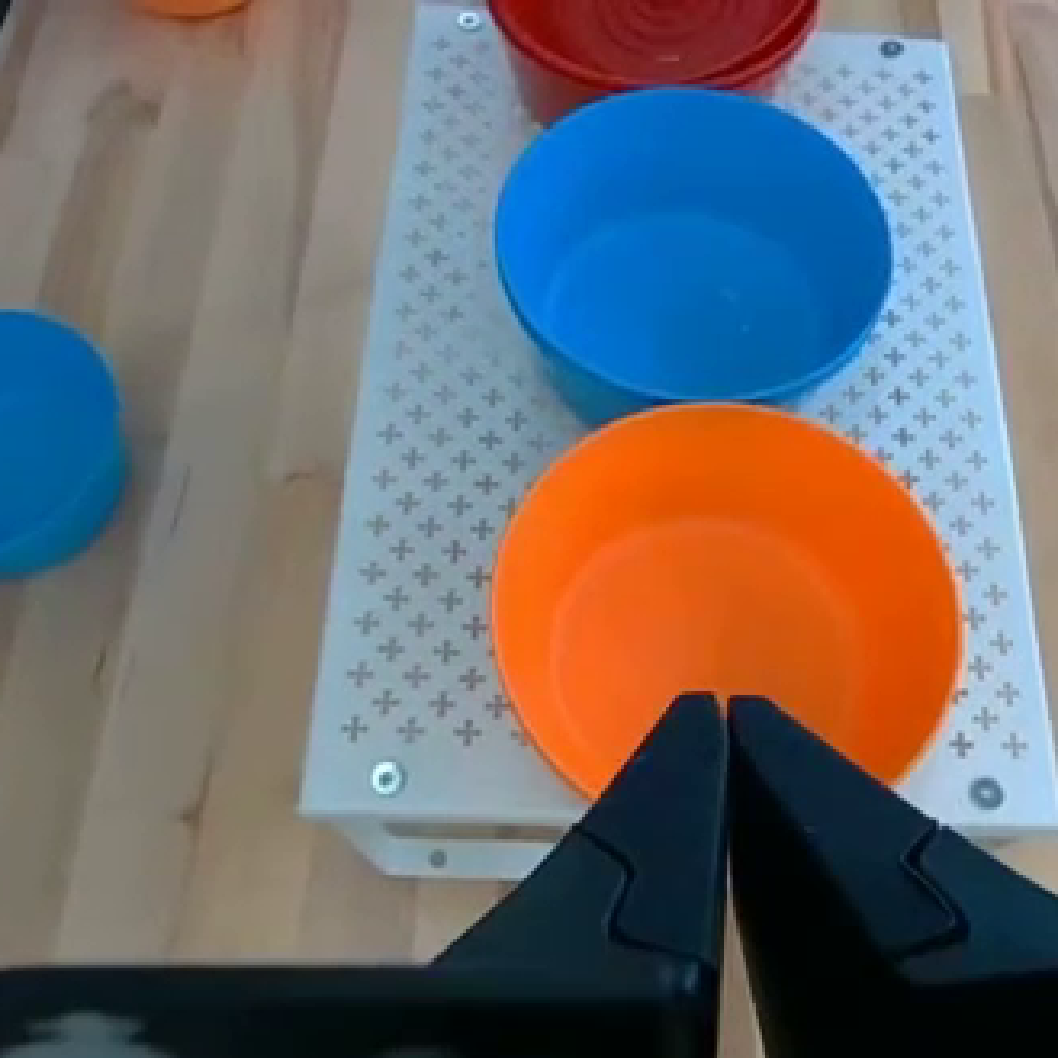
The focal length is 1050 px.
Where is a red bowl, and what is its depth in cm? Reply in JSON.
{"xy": [593, 49], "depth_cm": 38.3}
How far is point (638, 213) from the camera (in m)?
0.358
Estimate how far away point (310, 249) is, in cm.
52.7
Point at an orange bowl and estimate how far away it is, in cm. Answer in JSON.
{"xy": [721, 564], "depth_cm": 29.5}
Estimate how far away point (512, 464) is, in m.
0.335
